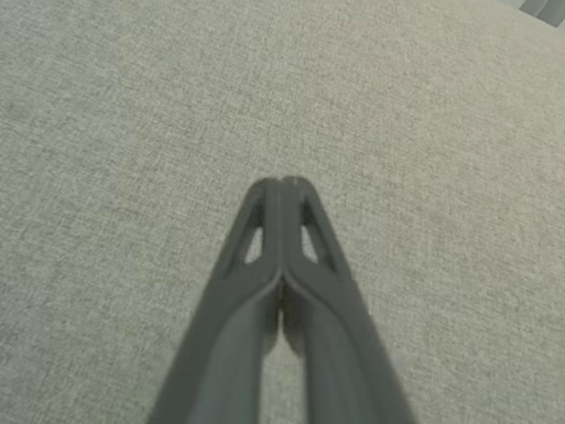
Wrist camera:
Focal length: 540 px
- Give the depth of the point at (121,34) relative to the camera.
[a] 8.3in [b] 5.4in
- [a] 8.3in
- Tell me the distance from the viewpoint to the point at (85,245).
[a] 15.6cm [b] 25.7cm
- [a] 15.6cm
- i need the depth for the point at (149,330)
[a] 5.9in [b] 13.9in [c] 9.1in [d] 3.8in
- [a] 5.9in
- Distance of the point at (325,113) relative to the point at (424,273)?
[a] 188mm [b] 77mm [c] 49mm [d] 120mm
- [b] 77mm
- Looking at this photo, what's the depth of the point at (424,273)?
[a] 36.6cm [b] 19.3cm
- [b] 19.3cm
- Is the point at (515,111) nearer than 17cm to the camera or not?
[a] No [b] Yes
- [a] No
